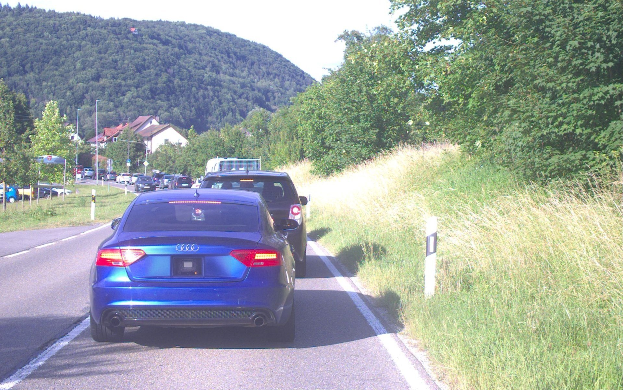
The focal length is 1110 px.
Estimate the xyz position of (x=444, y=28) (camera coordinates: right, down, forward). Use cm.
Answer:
(371, -444, 3065)

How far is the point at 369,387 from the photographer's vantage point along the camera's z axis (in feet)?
26.6

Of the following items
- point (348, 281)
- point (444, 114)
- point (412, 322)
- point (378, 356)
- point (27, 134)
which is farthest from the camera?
point (27, 134)

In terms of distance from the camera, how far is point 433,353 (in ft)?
31.8

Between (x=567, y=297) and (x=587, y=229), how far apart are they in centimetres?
386

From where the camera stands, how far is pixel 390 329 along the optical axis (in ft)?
36.8

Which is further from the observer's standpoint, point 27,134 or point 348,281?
point 27,134

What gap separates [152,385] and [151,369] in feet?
2.68

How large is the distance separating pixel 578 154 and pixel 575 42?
2470mm

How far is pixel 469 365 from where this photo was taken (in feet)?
27.4

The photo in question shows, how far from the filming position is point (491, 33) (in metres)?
26.2

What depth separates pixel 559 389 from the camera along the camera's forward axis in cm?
696

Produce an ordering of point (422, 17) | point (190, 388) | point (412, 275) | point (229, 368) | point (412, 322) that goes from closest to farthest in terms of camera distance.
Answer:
point (190, 388)
point (229, 368)
point (412, 322)
point (412, 275)
point (422, 17)

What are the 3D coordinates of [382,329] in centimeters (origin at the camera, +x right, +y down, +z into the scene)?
(74, 139, 1120)

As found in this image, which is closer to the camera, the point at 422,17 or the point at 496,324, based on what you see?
the point at 496,324

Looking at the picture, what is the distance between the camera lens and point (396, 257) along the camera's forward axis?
18426mm

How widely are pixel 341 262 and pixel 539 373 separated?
12.6 m

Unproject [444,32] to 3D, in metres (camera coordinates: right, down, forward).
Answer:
(3.73, -4.35, 30.72)

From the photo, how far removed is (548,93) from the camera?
24.0 m

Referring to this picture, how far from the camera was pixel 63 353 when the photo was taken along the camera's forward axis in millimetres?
9502

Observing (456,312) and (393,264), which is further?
(393,264)

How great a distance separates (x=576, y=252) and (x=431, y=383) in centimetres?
436

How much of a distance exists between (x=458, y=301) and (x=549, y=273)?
1862mm
